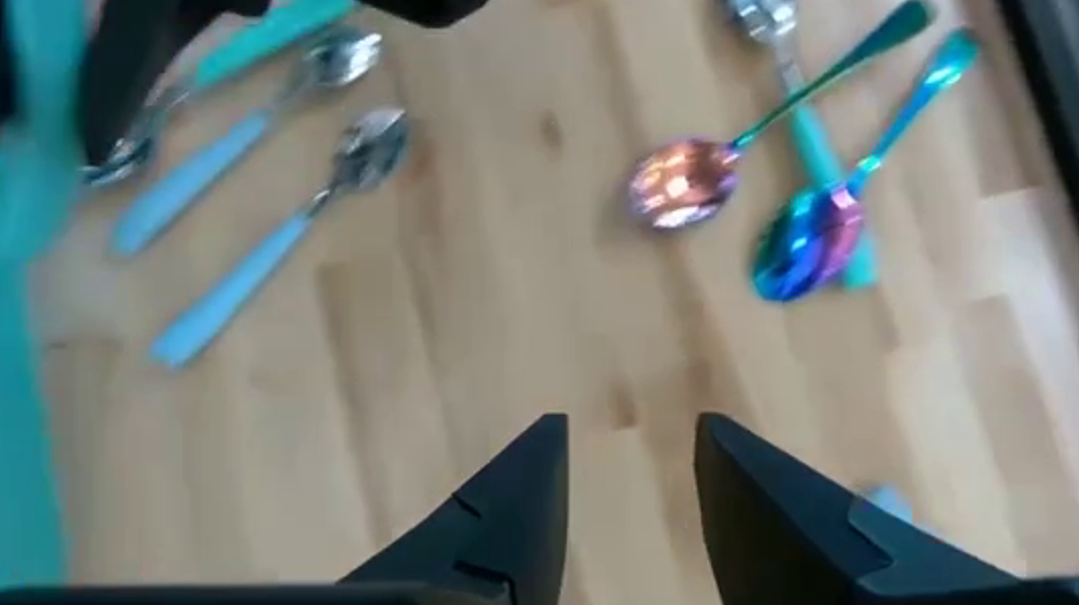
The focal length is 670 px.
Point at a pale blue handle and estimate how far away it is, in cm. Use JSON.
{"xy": [196, 327], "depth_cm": 29.5}
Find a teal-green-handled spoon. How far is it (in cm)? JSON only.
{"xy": [683, 177], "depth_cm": 32.6}
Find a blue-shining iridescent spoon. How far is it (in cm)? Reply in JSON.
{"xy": [811, 236], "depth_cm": 33.3}
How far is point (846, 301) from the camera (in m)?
0.34
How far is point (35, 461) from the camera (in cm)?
27.5
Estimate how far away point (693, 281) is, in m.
0.34
